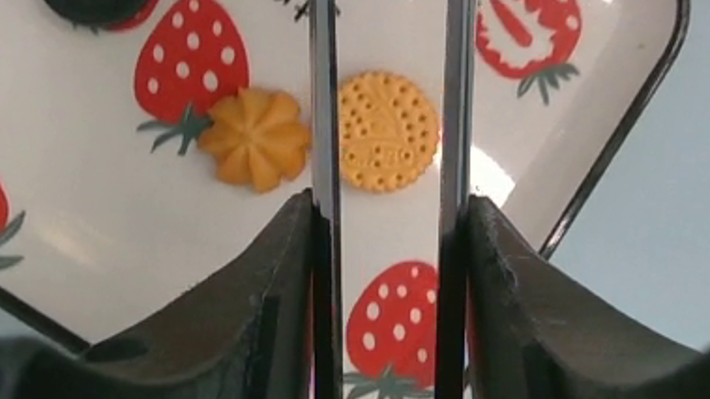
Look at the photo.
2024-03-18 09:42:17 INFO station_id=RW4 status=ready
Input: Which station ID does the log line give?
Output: The station ID is RW4.
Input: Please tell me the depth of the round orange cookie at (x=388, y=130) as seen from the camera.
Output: 28.9 cm
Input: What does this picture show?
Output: It shows a gripper above a strawberry-patterned tray that holds cookie-like treats.
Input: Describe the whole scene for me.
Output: A gripper with two dark jaws and long metal fingers reaches over a white tray with a dark rim, decorated with red strawberries. A round, patterned golden cookie lies between the fingers, and a flower-shaped orange-brown piece sits to its left. Part of a dark object is visible at the top left, and a pale blue surface shows beyond the tray.
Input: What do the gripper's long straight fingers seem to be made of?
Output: They seem to be made of shiny metal.
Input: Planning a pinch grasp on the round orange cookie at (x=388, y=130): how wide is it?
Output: 3.9 cm
